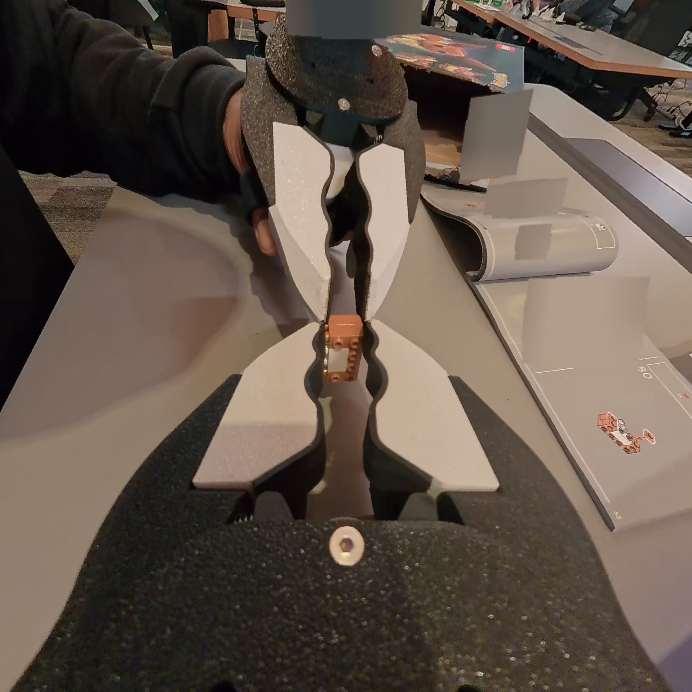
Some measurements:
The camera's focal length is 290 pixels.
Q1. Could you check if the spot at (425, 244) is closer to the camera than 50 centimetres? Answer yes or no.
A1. yes

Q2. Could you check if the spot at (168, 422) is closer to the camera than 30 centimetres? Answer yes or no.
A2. yes

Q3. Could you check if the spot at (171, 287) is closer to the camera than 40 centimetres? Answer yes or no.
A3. yes

